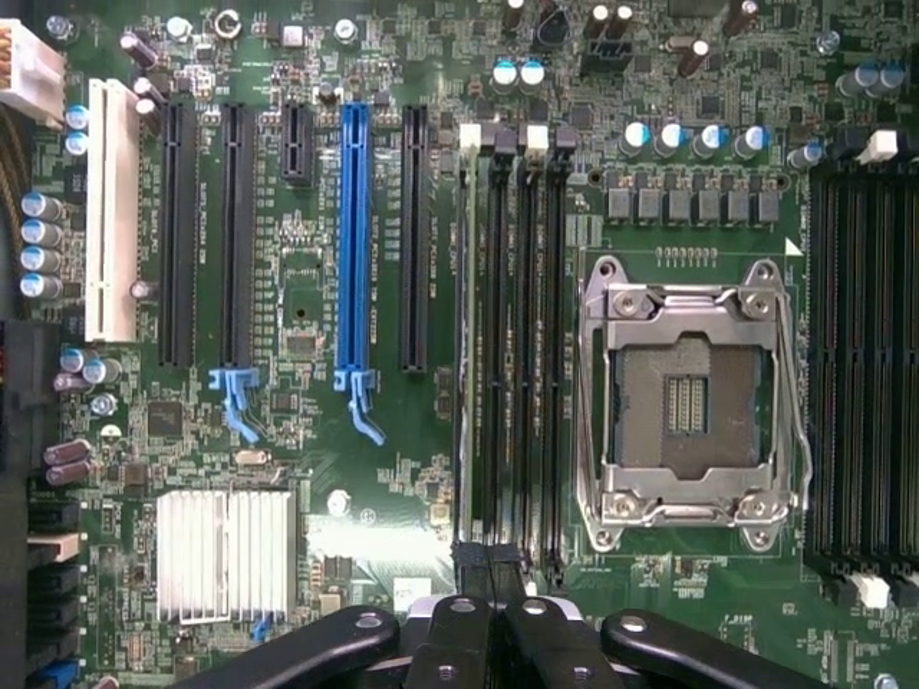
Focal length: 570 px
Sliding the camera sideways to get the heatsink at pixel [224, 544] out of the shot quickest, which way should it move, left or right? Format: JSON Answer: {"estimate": "right"}
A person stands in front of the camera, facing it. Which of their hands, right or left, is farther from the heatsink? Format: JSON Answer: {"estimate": "left"}
